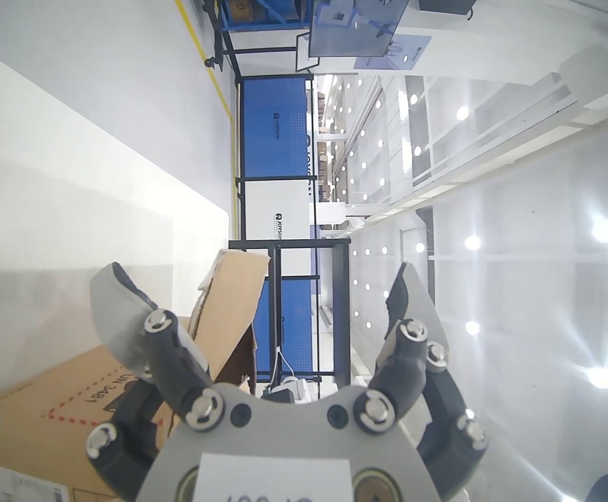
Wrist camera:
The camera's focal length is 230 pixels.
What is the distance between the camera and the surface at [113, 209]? 28.6 centimetres.
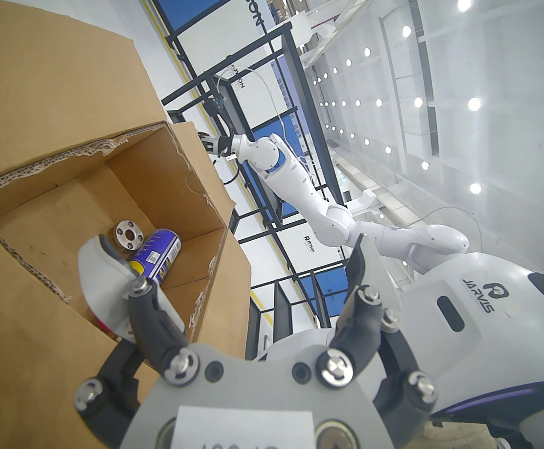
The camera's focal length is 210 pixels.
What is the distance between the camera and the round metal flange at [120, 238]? 31.8 centimetres.
